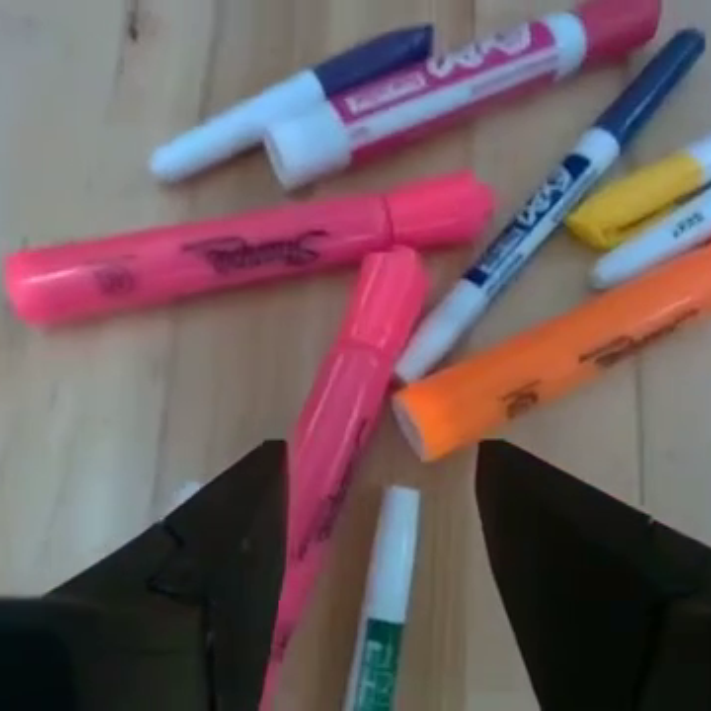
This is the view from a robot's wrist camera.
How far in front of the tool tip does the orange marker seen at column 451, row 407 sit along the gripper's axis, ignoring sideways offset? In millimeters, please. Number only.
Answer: 40
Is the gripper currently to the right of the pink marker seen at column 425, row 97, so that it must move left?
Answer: no
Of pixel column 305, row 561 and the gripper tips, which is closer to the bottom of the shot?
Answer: pixel column 305, row 561
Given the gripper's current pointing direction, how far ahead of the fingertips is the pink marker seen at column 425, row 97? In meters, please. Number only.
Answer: 0.088
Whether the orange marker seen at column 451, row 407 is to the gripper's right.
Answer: yes
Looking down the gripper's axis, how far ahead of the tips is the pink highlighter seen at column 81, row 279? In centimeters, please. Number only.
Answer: 5.5
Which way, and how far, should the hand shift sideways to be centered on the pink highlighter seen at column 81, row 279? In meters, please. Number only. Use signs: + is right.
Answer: -0.070
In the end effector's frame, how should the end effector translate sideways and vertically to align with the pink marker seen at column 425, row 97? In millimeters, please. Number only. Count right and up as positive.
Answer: 15, 63
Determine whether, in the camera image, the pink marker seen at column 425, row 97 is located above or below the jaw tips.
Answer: above
